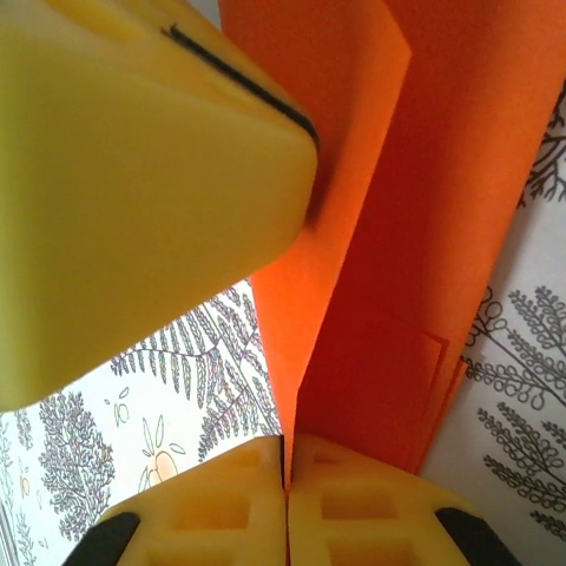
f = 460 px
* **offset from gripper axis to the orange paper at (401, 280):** 1.8 cm right; 4.1 cm up
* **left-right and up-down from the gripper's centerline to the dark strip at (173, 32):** 1.3 cm left; 7.5 cm up
